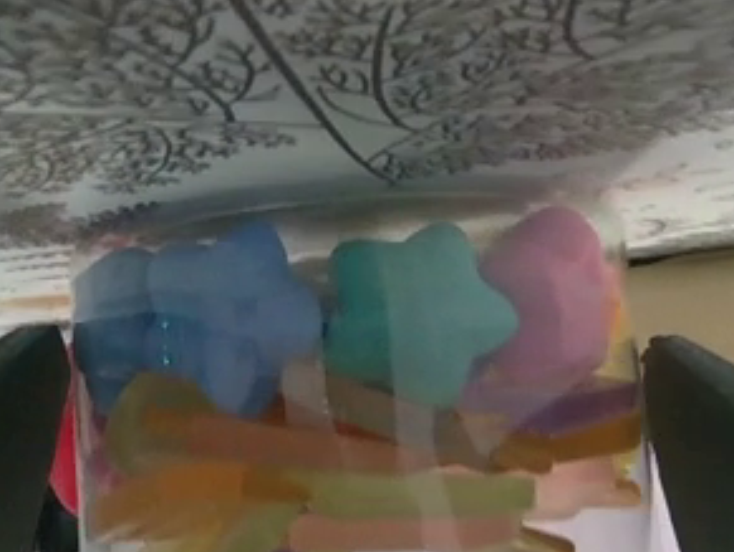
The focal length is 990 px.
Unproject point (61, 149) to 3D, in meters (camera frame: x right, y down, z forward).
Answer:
(-0.028, -0.012, 0.090)

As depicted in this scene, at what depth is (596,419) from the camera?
13.4 centimetres

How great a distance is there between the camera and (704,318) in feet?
0.807

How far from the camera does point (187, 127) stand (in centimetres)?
8.6

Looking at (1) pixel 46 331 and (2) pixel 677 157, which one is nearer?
(2) pixel 677 157

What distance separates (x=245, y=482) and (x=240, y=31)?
0.247ft

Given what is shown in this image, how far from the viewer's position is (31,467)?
13.7cm

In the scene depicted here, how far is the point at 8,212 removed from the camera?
0.118 metres

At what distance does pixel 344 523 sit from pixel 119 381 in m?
0.036

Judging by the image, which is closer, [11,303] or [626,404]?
[626,404]

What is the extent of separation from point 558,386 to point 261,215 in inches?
1.76

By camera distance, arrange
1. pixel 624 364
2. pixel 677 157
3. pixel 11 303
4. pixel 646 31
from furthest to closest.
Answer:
1. pixel 11 303
2. pixel 624 364
3. pixel 677 157
4. pixel 646 31

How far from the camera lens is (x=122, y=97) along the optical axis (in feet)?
0.246

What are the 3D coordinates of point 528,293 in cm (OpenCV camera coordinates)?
(2.1, 0.2, 12.9)

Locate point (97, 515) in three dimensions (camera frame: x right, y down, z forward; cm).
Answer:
(-3.8, 3.4, 14.2)

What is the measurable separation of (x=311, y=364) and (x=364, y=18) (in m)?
0.067

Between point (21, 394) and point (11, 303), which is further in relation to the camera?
point (11, 303)

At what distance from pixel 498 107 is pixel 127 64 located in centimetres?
3.5

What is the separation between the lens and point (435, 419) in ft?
0.406

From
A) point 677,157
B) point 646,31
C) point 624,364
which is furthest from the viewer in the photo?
point 624,364

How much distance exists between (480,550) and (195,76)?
0.078 meters

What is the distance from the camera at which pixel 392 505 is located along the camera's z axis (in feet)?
0.404

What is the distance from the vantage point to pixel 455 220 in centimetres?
13.0
